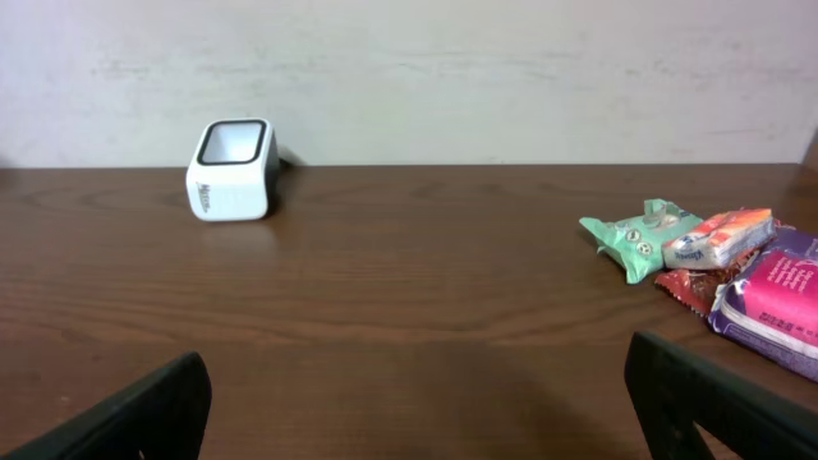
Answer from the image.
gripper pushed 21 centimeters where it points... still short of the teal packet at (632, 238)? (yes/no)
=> Yes
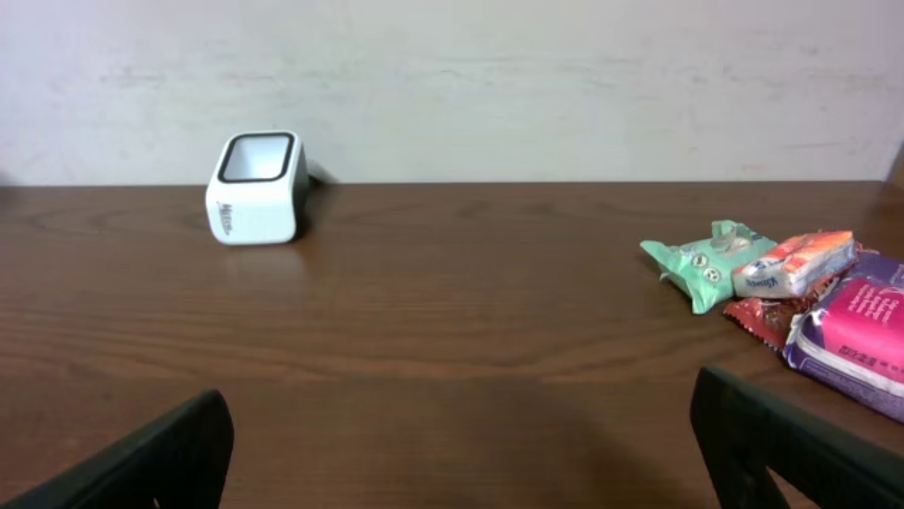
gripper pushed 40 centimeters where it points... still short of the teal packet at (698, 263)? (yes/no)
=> No
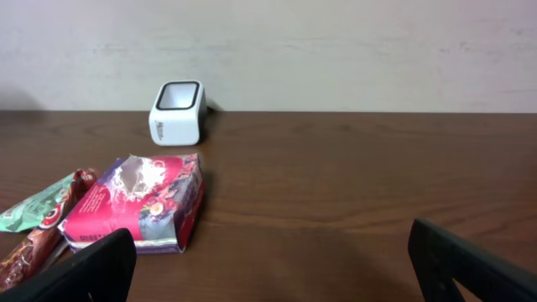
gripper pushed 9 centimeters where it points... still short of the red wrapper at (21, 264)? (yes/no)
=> Yes
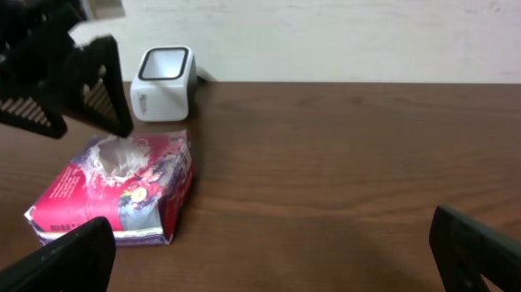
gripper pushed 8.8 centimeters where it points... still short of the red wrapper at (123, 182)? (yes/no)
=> Yes
